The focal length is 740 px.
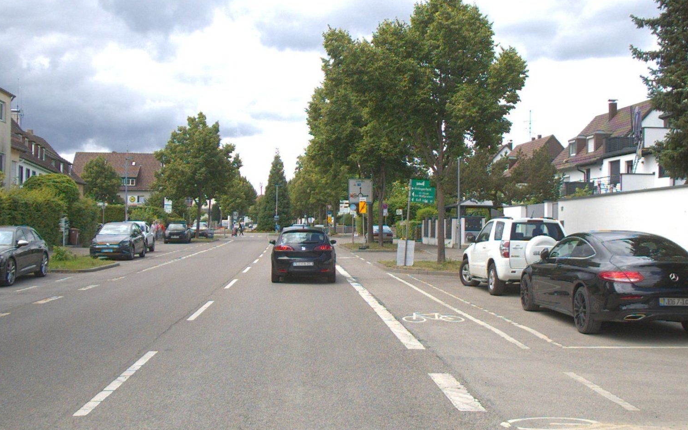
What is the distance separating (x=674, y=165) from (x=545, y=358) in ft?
46.3

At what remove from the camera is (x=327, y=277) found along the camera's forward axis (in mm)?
19198

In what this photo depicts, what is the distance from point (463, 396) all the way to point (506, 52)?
57.0 feet

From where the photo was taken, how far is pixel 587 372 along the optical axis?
25.8ft

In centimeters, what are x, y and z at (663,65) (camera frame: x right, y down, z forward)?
(883, -395, 2078)

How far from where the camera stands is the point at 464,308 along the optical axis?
13.7 metres

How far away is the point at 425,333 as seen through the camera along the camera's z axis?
10481 millimetres

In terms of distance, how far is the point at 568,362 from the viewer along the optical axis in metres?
8.38

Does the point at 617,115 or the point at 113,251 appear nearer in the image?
the point at 113,251

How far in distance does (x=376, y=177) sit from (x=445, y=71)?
62.8 feet

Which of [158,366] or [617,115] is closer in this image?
[158,366]

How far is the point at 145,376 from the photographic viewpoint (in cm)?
737

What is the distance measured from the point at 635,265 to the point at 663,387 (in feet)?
10.0

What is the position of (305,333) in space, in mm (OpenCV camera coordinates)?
(-542, 1597, 10413)

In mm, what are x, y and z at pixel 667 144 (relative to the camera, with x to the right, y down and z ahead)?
(9347, -1938, 21701)

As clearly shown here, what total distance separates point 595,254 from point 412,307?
12.9ft

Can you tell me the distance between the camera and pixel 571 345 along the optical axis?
954 cm

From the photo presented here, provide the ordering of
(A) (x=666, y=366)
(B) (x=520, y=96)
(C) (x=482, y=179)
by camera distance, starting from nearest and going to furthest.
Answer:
1. (A) (x=666, y=366)
2. (B) (x=520, y=96)
3. (C) (x=482, y=179)

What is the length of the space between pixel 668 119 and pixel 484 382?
15789 mm

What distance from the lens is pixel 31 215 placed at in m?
33.4

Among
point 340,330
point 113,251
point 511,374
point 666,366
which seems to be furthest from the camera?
point 113,251

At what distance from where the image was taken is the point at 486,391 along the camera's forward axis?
22.8ft

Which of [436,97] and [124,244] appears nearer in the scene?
[436,97]
